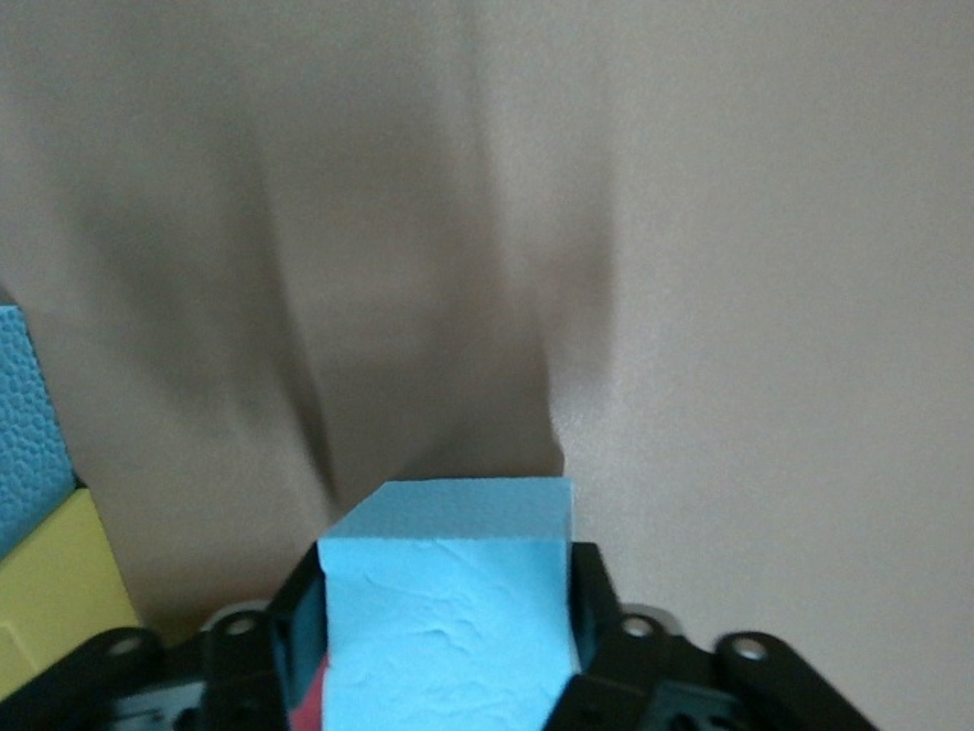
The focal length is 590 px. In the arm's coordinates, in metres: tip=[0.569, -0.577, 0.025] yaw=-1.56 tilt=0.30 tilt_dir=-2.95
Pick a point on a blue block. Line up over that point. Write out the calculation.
Blue block: at (448, 570)
Going straight down, the gripper lands at: (454, 595)
Offset right in the picture ≈ -0.001 m
Offset up in the picture ≈ 0.025 m
Picture right, in the arm's axes = (cos(yaw), sin(yaw)) = (cos(-1.56), sin(-1.56)) = (0.011, -1.000)
Picture up, in the arm's axes = (-sin(yaw), cos(yaw)) = (1.000, 0.011)
Move = offset right * picture right + offset up * picture up = -0.001 * (0.011, -1.000) + 0.025 * (1.000, 0.011) = (0.025, 0.001) m
Goal = tip + move = (0.569, -0.577) + (0.025, 0.001) = (0.594, -0.576) m
Length of the move = sqrt(0.025^2 + 0.001^2) = 0.025 m
Already lined up (within 0.02 m)? 0.025 >= 0.02, so no
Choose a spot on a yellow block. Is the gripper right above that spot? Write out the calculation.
Yellow block: at (63, 590)
Going straight down, the gripper lands at: (454, 595)
Offset right in the picture ≈ -0.115 m
Offset up in the picture ≈ -0.002 m
Picture right, in the arm's axes = (cos(yaw), sin(yaw)) = (cos(-1.56), sin(-1.56)) = (0.011, -1.000)
Picture up, in the arm's axes = (-sin(yaw), cos(yaw)) = (1.000, 0.011)
Move = offset right * picture right + offset up * picture up = -0.115 * (0.011, -1.000) + (-0.002) * (1.000, 0.011) = (-0.003, 0.115) m
Goal = tip + move = (0.569, -0.577) + (-0.003, 0.115) = (0.566, -0.462) m
Length of the move = sqrt((-0.003)^2 + 0.115^2) = 0.115 m
Lined up (within 0.02 m)? 0.115 >= 0.02, so no
